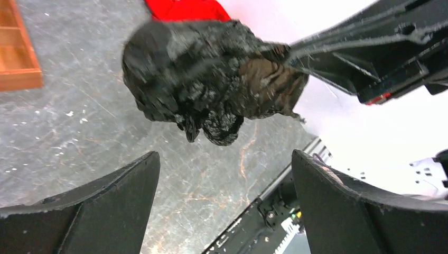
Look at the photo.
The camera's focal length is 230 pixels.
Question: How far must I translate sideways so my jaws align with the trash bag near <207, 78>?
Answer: left: 1.2 centimetres

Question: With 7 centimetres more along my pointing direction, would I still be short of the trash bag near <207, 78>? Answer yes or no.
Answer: no

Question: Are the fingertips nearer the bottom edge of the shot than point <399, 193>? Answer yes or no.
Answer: no

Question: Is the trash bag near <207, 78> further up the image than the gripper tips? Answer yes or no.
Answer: yes

